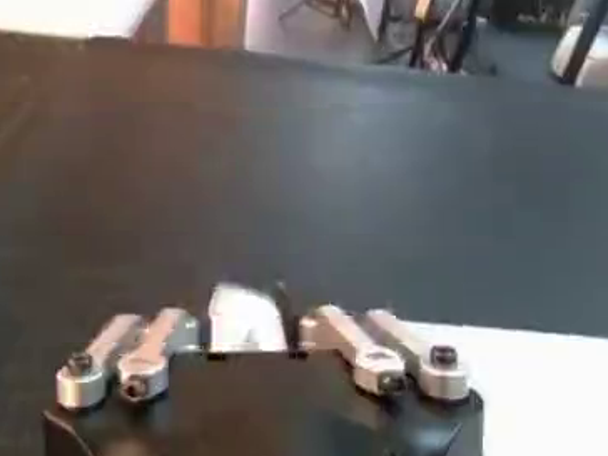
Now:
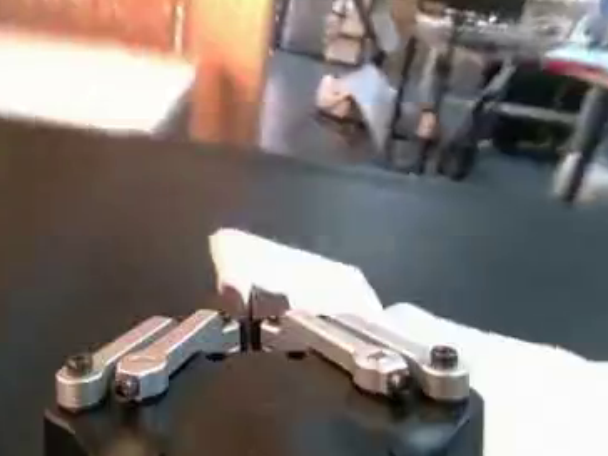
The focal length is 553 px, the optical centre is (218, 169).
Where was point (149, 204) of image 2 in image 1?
[113, 126]
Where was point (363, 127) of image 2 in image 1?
[355, 10]
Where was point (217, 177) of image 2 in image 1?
[195, 85]
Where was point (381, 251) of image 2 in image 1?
[394, 167]
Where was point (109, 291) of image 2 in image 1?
[61, 247]
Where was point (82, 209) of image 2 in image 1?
[31, 138]
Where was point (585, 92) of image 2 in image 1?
out of view
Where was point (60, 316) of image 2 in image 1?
out of view
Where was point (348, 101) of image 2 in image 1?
out of view
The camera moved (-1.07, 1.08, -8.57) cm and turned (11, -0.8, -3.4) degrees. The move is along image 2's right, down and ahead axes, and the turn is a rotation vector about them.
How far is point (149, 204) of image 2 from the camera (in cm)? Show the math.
Same point in image 1: (113, 126)
Lens distortion: small
Corrected for the turn = (113, 126) rotated by (-11, 0.8, 3.4) degrees = (120, 226)
Parallax in x = 120 - 149 = -29 px
Pixels from centre = 120 - 218 = -98 px
Depth = (focal length * move right - pixels from centre * move ahead) / parallax = (553 * (-1.07) - (-98) * (-8.57)) / (-29) = (-591.71 - 839.86) / (-29) = -1431.57 / (-29) = 49.4 cm
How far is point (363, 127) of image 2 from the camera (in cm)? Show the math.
Same point in image 1: (355, 10)
Lens distortion: small
Corrected for the turn = (355, 10) rotated by (-11, 0.8, 3.4) degrees = (364, 128)
Parallax in x = 364 - 363 = 1 px, too small to triangulate
Depth ~ 381.5 cm
